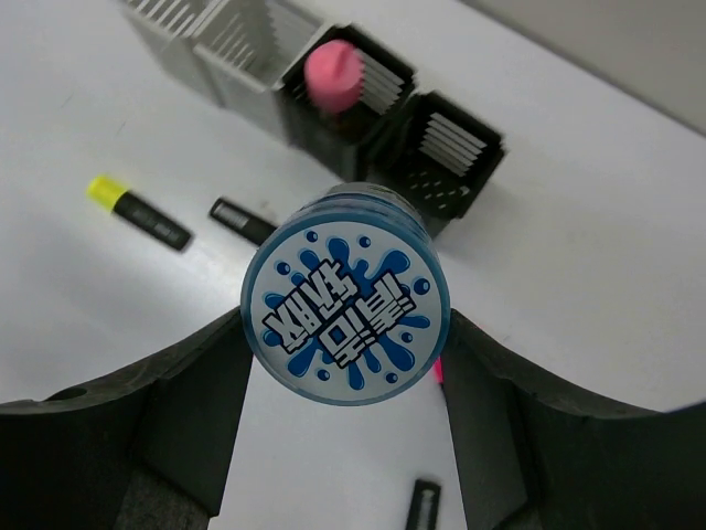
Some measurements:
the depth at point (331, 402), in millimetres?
About 137 millimetres.
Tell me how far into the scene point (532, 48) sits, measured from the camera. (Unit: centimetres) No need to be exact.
47 centimetres.
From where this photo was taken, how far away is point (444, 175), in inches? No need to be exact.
Somewhere near 17 inches.
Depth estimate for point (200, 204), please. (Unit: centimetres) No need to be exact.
Its depth is about 43 centimetres.
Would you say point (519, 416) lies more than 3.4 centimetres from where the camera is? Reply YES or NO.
YES
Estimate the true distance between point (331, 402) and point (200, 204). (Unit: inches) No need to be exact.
~13 inches
